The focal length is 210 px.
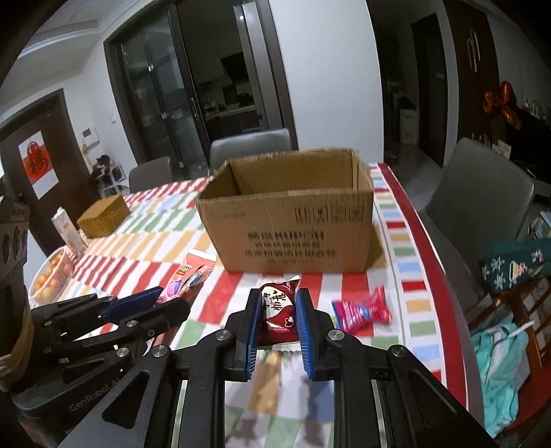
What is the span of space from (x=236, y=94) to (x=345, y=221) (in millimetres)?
3879

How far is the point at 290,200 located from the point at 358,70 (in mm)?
1275

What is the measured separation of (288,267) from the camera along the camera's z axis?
32.6 cm

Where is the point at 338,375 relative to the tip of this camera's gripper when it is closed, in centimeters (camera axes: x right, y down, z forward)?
(2.1, 1.4, -6.6)

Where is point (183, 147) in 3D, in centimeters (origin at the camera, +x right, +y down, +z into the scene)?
(-85.7, -80.9, 164.7)

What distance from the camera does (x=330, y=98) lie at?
109.4cm

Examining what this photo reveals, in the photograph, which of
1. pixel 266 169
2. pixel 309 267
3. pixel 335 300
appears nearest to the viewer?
pixel 335 300

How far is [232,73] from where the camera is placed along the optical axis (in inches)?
109.68

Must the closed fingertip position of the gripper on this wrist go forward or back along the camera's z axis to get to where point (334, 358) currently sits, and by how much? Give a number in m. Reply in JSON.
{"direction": "back", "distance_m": 0.061}

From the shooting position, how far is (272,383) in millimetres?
212

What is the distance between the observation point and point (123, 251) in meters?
0.497

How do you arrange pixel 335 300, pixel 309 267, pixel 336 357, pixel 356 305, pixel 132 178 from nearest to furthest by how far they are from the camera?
pixel 336 357, pixel 356 305, pixel 335 300, pixel 309 267, pixel 132 178

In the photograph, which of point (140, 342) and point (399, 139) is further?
point (399, 139)

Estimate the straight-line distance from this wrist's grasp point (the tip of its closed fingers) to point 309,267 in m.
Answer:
0.194

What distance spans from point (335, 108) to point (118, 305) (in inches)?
55.84

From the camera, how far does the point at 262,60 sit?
1093 mm

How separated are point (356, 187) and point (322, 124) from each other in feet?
3.667

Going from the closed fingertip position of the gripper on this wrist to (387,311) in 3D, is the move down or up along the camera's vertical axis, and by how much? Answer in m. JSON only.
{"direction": "down", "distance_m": 0.054}

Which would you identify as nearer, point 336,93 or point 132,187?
point 132,187

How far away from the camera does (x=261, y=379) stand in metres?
0.218

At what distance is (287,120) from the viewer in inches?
49.24

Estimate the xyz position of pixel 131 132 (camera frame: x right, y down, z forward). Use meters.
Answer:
(-1.414, -1.011, 1.498)

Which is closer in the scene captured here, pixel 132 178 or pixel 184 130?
pixel 132 178

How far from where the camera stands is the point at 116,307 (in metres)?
0.115

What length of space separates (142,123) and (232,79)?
2.219 meters

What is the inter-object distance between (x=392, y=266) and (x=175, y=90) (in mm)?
1885

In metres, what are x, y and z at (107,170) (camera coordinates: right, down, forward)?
(-1.745, -0.690, 1.570)
